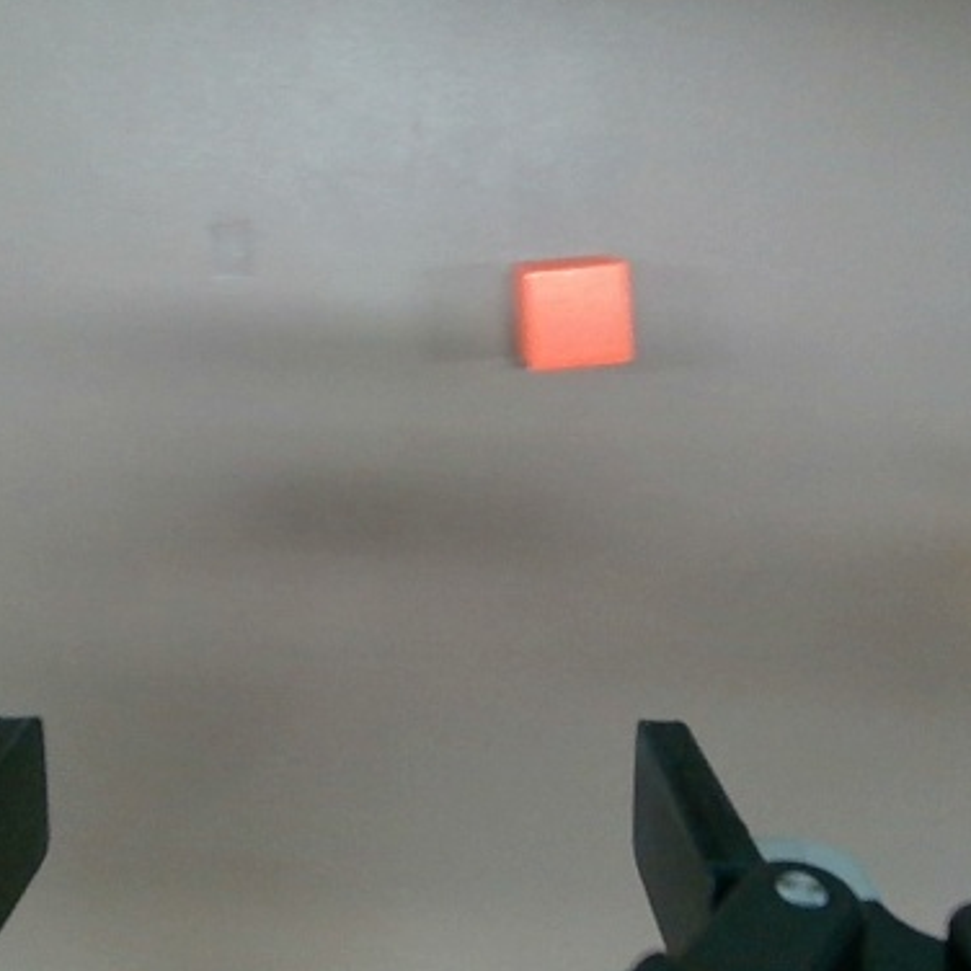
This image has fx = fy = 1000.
For my lab report, what is the width of the orange-red cube near (572, 303)? Answer in cm. Roughly is fine. Write numbers in words.
Answer: Six centimetres.
Please report the distance between the lens and the orange-red cube near (572, 303). Answer in cm. Roughly is fine. Write numbers in words.
Answer: Forty-nine centimetres.
